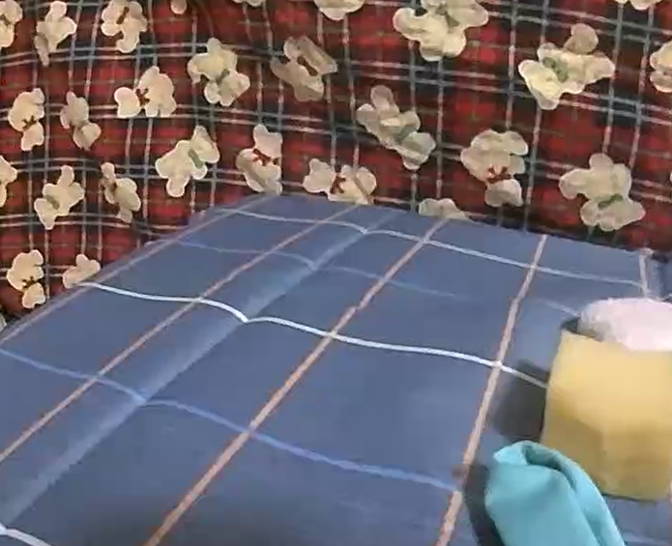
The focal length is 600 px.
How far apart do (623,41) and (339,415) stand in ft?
1.242

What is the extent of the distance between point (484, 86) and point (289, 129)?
0.200 m

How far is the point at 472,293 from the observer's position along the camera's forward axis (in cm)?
37.8

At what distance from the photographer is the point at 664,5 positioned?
0.387 metres

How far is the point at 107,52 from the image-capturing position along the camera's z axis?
2.032ft

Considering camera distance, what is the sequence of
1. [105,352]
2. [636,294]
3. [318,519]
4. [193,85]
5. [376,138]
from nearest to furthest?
1. [318,519]
2. [105,352]
3. [636,294]
4. [376,138]
5. [193,85]

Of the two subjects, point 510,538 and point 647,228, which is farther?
point 647,228

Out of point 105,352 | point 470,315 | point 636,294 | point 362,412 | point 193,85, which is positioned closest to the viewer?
point 362,412

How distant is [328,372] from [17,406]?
15.2 centimetres

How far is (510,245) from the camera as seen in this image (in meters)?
0.479

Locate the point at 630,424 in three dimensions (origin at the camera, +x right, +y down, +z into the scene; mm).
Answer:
(108, 52, 192)

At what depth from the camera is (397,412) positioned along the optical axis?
0.824 ft

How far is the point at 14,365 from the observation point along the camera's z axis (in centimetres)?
27.9

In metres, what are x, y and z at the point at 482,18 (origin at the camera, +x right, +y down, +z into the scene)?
(0.112, -0.218, 0.454)

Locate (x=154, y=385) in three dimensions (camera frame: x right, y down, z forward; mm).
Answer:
(-86, 49, 267)

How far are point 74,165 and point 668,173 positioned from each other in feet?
2.087

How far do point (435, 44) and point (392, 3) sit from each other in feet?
0.176

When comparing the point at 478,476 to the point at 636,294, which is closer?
the point at 478,476

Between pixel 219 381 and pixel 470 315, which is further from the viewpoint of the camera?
pixel 470 315

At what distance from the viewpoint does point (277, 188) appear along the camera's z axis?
2.019ft

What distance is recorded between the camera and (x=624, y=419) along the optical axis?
7.63 inches

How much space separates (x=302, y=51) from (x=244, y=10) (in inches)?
2.95

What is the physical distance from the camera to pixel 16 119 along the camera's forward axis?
0.663 meters
